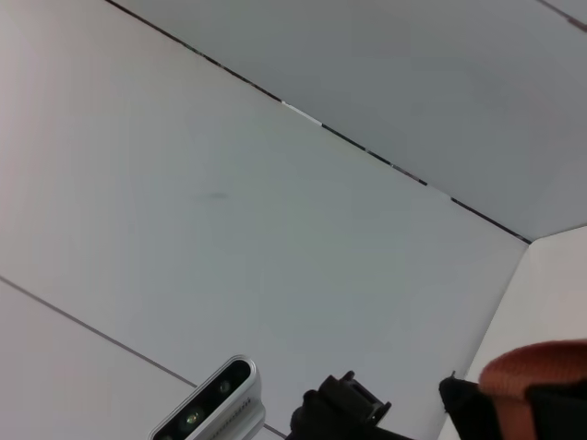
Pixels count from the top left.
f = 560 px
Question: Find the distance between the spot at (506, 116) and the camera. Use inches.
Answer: 22.7 inches

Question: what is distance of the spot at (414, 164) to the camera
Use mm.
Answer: 779 millimeters

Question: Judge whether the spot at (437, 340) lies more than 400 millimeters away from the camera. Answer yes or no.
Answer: yes

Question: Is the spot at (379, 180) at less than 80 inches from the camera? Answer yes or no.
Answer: yes

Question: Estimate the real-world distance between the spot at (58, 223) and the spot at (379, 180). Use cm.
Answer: 45.1 centimeters

